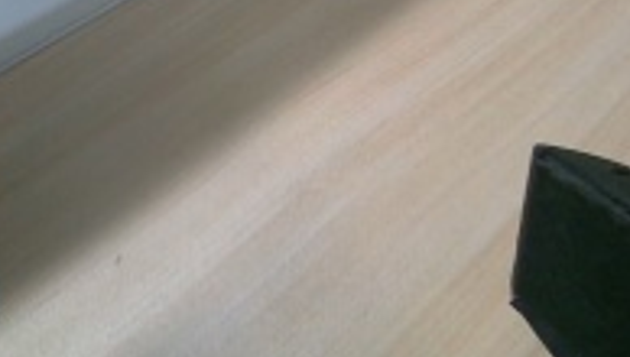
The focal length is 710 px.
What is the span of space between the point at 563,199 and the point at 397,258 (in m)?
0.08

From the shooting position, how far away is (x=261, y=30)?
20.1cm

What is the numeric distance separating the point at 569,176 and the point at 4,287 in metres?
0.11

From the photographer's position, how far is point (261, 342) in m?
0.15

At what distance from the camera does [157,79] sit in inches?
7.20

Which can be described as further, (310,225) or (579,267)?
(310,225)

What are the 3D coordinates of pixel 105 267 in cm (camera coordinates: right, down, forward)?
(-4.7, 2.0, 15.2)

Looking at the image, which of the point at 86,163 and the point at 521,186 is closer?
the point at 86,163

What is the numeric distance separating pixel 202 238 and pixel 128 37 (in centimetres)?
6.4

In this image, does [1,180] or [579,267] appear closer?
[579,267]

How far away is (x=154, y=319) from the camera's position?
14.9 cm

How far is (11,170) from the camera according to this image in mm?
159

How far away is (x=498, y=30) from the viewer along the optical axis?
222 millimetres

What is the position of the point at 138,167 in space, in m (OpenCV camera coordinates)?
(-0.043, -0.003, 0.168)

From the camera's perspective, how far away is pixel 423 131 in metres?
0.19

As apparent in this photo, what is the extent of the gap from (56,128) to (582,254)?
12.4 cm

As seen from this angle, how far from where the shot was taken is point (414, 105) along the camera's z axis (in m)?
0.20

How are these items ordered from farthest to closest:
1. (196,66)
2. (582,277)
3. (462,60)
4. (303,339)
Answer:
1. (462,60)
2. (196,66)
3. (303,339)
4. (582,277)

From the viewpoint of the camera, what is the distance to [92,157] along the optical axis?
0.17m

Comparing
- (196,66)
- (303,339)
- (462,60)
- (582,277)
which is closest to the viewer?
(582,277)

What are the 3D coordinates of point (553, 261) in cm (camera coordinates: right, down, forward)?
(2.9, 1.0, 9.7)

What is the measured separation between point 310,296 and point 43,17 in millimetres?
95
